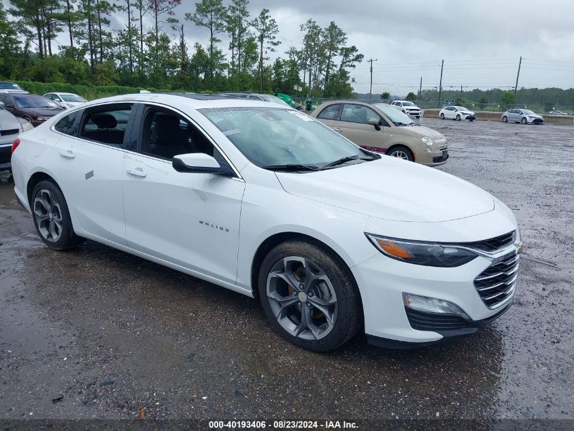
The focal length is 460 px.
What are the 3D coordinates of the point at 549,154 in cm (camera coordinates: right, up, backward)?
(913, 211, -1598)

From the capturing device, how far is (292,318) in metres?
3.26

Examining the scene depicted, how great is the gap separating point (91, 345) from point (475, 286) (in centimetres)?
255

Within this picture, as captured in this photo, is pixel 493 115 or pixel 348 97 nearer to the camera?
pixel 493 115

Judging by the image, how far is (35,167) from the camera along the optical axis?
469 cm

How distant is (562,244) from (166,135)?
15.8ft

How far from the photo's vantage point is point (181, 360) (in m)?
3.01

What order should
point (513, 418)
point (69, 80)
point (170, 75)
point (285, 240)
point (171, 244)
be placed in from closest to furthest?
point (513, 418)
point (285, 240)
point (171, 244)
point (69, 80)
point (170, 75)

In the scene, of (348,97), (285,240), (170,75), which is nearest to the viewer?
(285,240)

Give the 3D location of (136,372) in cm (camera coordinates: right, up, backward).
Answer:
(-94, -98, -287)

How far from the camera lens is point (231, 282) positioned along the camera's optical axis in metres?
3.41

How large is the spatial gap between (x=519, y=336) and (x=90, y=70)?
61714 millimetres

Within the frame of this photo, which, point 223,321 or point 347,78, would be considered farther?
point 347,78

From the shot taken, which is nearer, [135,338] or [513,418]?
[513,418]

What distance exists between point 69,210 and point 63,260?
1.84ft

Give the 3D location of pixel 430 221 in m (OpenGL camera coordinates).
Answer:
(0.87, -0.04, -2.79)

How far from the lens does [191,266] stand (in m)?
3.61

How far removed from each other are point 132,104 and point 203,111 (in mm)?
825

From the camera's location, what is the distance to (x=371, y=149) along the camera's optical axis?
10.4m

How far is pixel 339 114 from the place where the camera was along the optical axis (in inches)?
431

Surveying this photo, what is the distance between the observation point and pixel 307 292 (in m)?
3.04

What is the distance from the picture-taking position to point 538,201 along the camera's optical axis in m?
8.03

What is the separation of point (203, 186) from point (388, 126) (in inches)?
305
